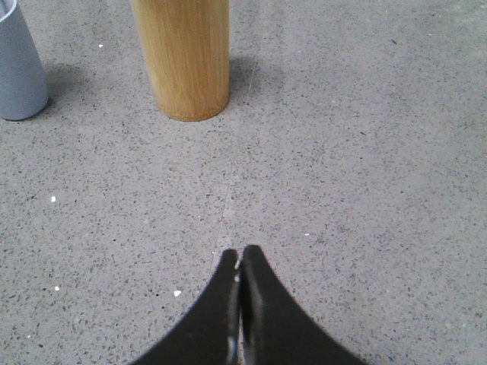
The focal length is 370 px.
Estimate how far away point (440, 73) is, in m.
0.44
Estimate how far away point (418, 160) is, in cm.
35.8
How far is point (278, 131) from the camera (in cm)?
37.7
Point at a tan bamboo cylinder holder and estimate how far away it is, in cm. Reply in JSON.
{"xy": [185, 33], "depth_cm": 30.0}
